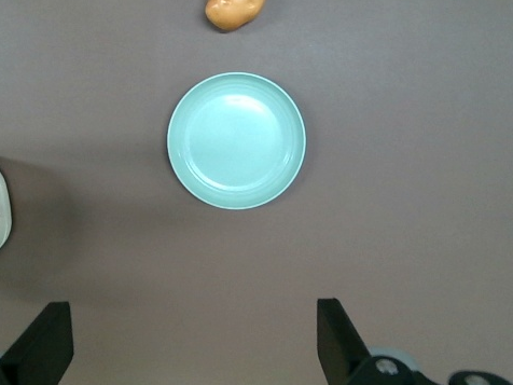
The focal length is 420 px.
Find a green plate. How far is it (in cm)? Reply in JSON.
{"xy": [235, 133], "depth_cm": 60.6}
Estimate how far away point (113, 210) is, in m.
0.63
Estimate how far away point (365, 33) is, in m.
0.60
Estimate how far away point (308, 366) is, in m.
0.67
